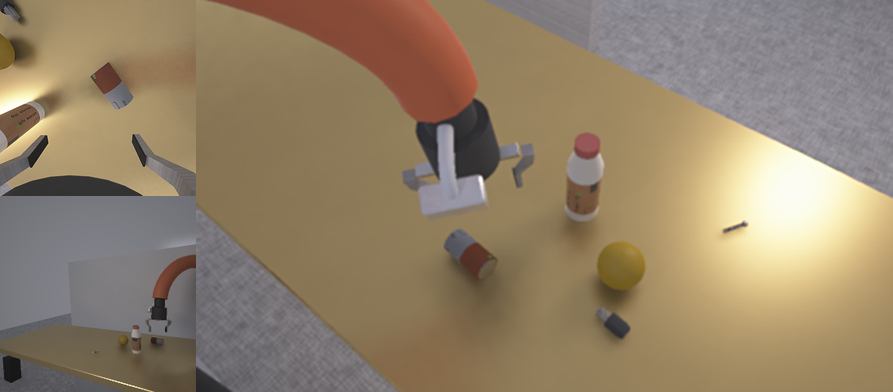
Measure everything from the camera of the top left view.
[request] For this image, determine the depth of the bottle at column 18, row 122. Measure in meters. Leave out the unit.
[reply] 0.15
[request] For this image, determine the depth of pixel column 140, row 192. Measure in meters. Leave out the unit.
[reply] 0.24
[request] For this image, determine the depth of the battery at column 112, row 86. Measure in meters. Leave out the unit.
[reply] 0.13
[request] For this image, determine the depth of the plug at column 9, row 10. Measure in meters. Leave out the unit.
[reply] 0.14
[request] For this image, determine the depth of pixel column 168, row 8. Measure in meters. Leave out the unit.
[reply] 0.13
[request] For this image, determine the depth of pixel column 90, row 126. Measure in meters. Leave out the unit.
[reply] 0.20
